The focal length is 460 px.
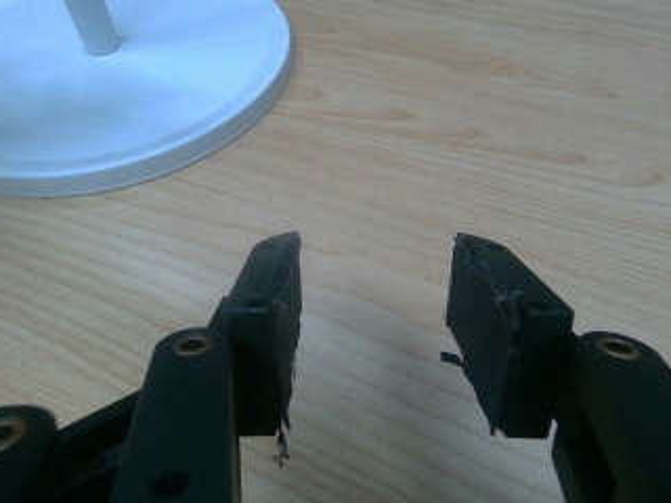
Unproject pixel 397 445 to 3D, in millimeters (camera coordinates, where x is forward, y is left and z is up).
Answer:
(141, -19, -60)

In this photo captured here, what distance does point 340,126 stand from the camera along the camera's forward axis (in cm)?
22.8

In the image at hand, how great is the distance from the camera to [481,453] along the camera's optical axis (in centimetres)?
14.0

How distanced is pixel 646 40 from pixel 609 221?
0.157 metres

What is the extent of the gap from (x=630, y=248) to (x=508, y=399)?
0.465 feet

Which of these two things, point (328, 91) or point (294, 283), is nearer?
point (294, 283)

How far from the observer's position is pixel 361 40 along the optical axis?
27.5 cm

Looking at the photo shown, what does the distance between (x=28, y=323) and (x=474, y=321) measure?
159mm

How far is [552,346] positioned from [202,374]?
5.5 centimetres

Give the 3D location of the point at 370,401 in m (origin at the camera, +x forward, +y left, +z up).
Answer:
(0.149, -0.011, -0.049)

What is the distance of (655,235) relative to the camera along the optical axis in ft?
0.619

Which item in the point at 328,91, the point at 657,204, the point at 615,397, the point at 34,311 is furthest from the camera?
the point at 328,91

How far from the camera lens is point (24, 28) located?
267mm

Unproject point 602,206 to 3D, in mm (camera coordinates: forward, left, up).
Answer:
(198, -116, 20)

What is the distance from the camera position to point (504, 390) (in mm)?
78

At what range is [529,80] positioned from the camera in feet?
0.824

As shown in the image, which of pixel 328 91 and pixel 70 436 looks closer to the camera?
pixel 70 436

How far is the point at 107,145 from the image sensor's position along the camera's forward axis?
0.676ft

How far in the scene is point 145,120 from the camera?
217 millimetres

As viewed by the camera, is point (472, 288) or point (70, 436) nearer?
point (70, 436)

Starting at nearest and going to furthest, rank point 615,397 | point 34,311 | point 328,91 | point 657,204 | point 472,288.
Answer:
point 615,397, point 472,288, point 34,311, point 657,204, point 328,91

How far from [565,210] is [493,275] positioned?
5.28 inches

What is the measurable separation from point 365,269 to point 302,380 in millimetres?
50
